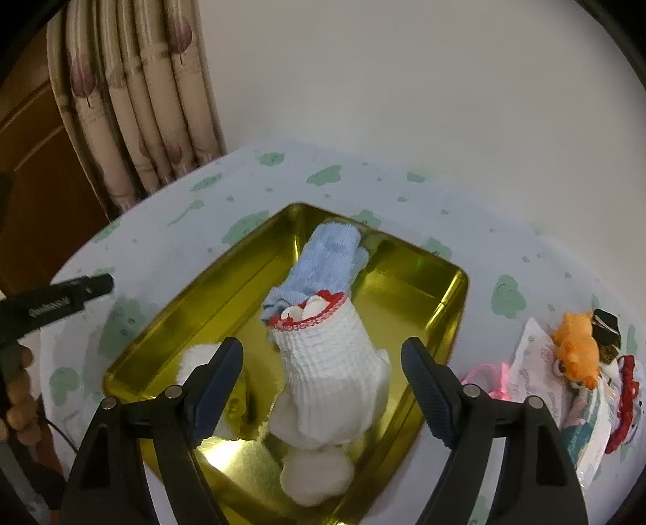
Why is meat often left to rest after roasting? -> So it keeps its juices
Find the depth of pixel <382, 267>. Use centimeters. -> approx. 22.7 centimeters
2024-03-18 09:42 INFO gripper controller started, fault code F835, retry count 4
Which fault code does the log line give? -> The log line gives fault code F835.
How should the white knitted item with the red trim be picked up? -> Gently, by a fold of the fabric
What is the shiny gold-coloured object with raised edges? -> A metallic gold tray
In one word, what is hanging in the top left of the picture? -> Curtain
Determine the distance from the gold tin box @ <440, 307> to the point @ <485, 376>. Use centimeters. -> approx. 7.6 centimeters
How much distance separates the camera from pixel <306, 152> in centimeters? -> approx. 45.7 centimeters
